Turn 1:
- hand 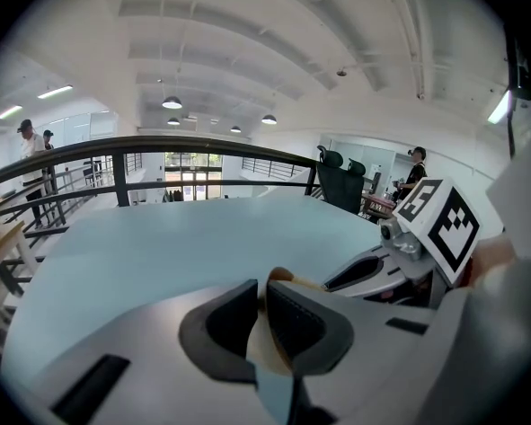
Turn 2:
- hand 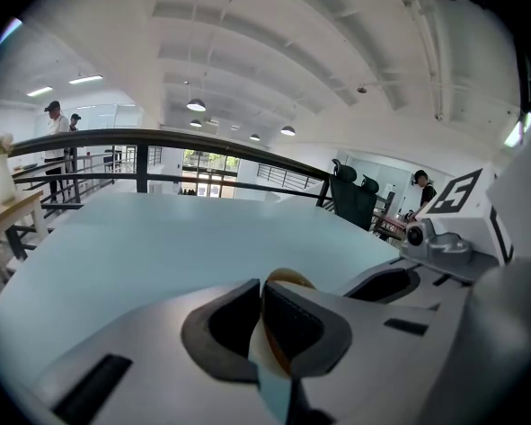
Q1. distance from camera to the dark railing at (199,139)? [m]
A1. 0.57

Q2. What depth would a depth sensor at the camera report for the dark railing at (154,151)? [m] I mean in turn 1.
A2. 0.48

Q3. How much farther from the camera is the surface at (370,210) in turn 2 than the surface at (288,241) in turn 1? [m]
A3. 0.86

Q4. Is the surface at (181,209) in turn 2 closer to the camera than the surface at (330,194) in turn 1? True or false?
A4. True

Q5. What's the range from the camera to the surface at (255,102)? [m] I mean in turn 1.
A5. 4.24

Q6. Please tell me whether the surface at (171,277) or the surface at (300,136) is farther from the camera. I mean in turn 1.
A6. surface at (300,136)

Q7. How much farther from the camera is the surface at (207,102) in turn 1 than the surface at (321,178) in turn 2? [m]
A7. 2.80

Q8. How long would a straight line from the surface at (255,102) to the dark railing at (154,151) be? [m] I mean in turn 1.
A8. 5.34

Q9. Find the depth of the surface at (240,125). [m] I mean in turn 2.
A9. 5.27

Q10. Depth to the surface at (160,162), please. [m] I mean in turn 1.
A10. 4.70

